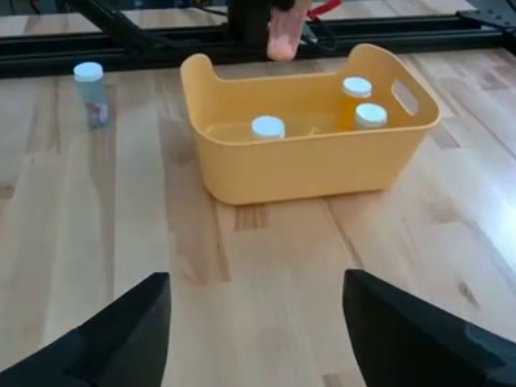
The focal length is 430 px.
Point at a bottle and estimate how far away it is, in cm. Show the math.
Pixel: (372, 117)
Endpoints: (354, 116), (387, 116)
Size in pixels = 387 - 354 = 33 px
Real size ~ 2.8 cm
Distance = focal length * real size / size in pixels = 430 * 2.8 / 33 = 36.5 cm
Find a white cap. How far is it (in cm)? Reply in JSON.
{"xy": [88, 71], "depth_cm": 40.8}
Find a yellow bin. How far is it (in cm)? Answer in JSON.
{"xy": [325, 162], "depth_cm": 33.0}
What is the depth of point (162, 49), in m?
0.521
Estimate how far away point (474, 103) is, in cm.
48.8
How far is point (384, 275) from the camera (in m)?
0.321
